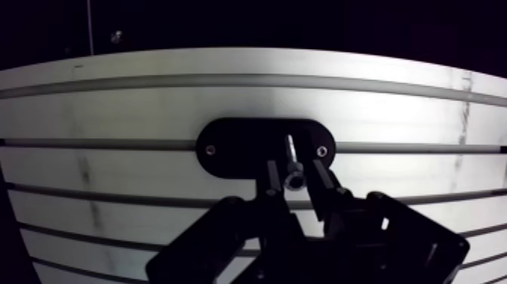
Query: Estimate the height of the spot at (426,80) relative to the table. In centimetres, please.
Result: Approx. 0.0 cm
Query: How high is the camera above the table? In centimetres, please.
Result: Approx. 21.4 cm
